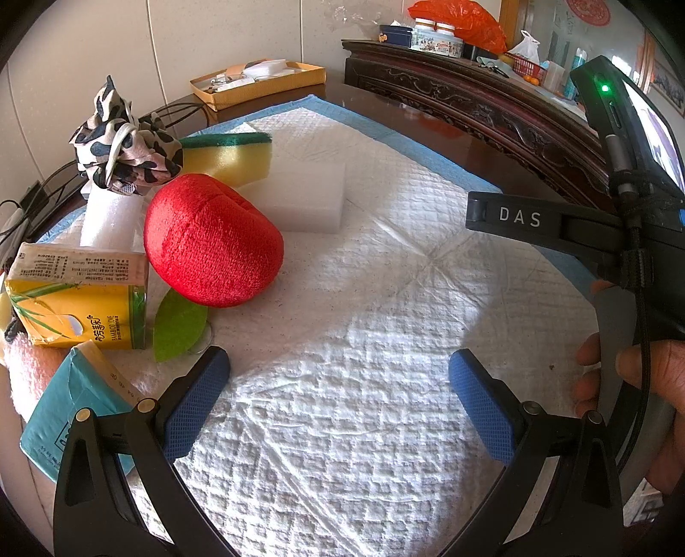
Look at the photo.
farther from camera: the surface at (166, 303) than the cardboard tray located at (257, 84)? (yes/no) no
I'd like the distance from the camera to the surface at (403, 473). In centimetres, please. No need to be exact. about 8 centimetres
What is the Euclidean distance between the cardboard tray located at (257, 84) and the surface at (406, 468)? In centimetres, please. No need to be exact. about 47 centimetres
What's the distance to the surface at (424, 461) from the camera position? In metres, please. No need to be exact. about 0.09 metres
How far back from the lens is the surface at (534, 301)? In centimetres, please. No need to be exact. about 13 centimetres
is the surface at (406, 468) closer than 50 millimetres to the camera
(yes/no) no
